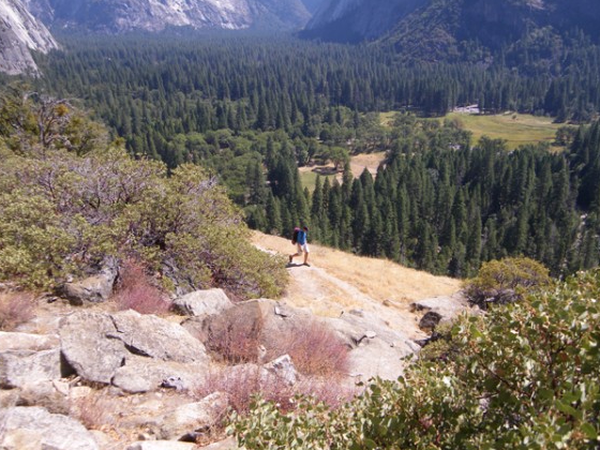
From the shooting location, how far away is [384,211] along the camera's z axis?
77064 millimetres

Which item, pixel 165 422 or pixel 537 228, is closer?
pixel 165 422

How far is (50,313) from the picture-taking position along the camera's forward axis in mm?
10638

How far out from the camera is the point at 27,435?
17.7 feet

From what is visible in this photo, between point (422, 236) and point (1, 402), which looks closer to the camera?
point (1, 402)

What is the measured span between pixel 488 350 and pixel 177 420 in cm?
480

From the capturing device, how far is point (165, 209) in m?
15.5

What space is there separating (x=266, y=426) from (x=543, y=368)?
247cm

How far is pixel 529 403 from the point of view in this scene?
3.71m

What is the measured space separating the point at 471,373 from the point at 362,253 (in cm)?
7124

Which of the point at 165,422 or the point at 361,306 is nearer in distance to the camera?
the point at 165,422

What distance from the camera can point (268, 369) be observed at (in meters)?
8.56

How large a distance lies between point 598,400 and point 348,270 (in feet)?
77.2

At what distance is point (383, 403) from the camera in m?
4.45

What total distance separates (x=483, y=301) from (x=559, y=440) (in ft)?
75.3

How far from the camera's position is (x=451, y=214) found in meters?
78.9

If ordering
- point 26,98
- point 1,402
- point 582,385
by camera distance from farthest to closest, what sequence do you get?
point 26,98 → point 1,402 → point 582,385

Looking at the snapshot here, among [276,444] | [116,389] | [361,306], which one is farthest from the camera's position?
[361,306]

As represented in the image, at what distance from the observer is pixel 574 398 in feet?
9.66

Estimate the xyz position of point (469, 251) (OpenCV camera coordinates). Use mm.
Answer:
(26380, 4083, 70372)

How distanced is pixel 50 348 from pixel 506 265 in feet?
74.4

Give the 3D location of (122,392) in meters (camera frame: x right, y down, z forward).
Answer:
(-3.06, 2.90, 7.97)

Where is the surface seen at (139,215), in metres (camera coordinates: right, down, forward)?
(-5.11, -0.29, 14.63)
